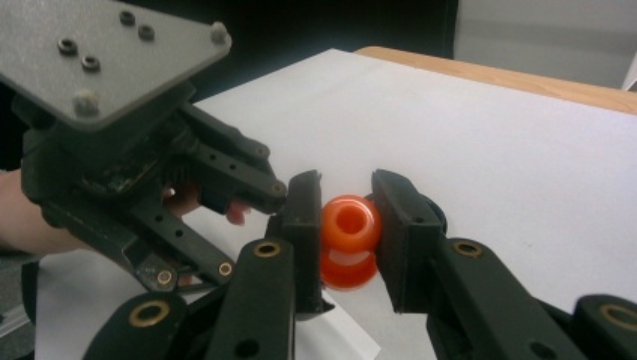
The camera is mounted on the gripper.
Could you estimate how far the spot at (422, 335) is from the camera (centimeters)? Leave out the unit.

17.9

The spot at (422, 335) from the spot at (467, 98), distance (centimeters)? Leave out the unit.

29.8

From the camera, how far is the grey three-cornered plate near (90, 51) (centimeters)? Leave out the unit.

9.3

